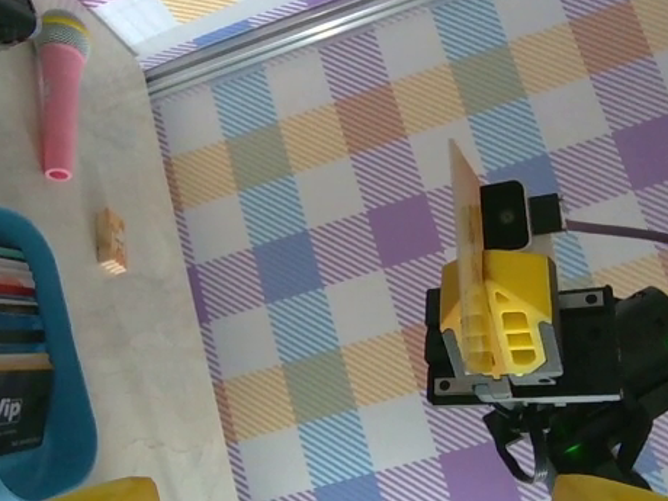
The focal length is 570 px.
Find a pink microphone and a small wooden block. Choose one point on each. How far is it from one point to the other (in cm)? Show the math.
Pink microphone: at (57, 93), depth ≈ 52.2 cm
Small wooden block: at (111, 243), depth ≈ 56.2 cm
Offset across the image ≈ 13.9 cm
Depth offset = 56.2 − 52.2 = 4.0 cm
Total distance = √(offset across the image² + depth offset²) = √(13.9² + 4.0²) = 14.5 cm
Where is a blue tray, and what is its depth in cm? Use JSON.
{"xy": [60, 376], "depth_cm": 40.0}
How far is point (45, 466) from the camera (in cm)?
38.2
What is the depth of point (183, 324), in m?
0.709
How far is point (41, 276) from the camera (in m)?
0.406
